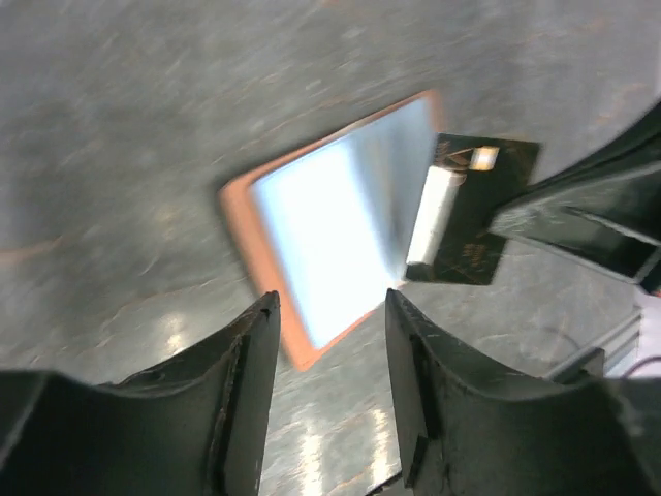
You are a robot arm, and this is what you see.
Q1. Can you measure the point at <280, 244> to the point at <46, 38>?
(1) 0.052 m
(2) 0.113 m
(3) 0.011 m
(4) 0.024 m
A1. 2

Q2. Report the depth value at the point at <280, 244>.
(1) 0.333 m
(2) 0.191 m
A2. 2

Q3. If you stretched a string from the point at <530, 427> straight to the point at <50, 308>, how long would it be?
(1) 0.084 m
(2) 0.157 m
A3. 2

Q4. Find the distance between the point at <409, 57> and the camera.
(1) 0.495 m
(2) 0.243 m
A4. 2

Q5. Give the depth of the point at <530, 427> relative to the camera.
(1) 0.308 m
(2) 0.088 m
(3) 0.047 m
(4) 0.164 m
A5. 3

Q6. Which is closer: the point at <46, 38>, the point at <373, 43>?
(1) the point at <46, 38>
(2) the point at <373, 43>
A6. 1

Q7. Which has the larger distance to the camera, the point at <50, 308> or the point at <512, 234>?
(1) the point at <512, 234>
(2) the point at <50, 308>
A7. 1

